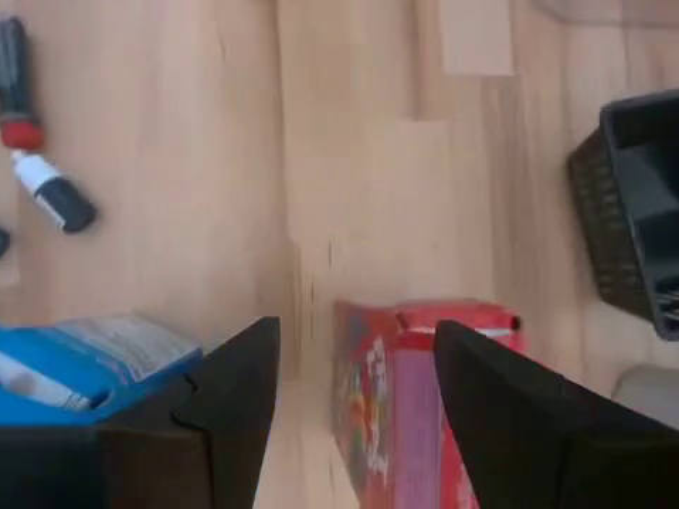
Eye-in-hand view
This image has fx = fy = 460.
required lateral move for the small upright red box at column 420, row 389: right
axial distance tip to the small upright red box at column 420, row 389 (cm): 0.6
